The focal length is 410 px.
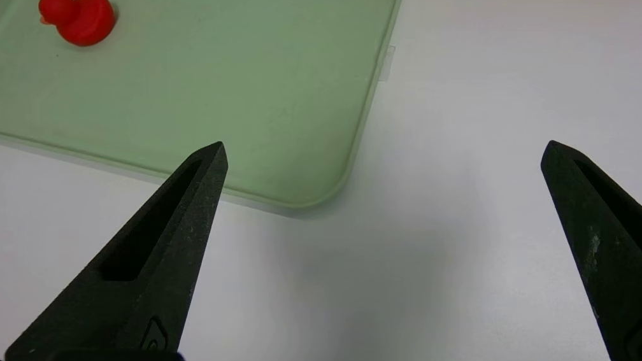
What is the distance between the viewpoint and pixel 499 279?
23.1 cm

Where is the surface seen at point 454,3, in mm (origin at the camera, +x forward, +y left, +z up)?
(302, -100, 133)

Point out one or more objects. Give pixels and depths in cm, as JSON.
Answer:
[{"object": "white table", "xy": [509, 100], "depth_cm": 26.6}, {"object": "red duck", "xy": [77, 18], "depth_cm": 35.2}, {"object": "green tray", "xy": [254, 67], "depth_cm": 32.0}]

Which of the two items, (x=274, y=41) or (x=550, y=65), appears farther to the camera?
(x=274, y=41)

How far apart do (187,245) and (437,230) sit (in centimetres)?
18.5

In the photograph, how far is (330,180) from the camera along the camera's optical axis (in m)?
0.274

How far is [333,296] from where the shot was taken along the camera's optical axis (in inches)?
9.85

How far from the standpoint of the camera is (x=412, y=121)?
27.7cm

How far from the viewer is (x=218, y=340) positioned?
25.8 cm

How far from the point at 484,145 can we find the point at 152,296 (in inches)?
9.13

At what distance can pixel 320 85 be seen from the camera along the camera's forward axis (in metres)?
0.301

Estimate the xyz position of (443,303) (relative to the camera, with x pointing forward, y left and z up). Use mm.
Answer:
(234, -70, -70)

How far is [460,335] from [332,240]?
9.2 centimetres

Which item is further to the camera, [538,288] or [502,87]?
[502,87]

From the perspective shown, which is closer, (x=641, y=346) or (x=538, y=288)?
(x=641, y=346)

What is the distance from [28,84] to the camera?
0.370m

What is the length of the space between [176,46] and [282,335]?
0.803 ft

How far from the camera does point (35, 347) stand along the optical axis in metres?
0.064
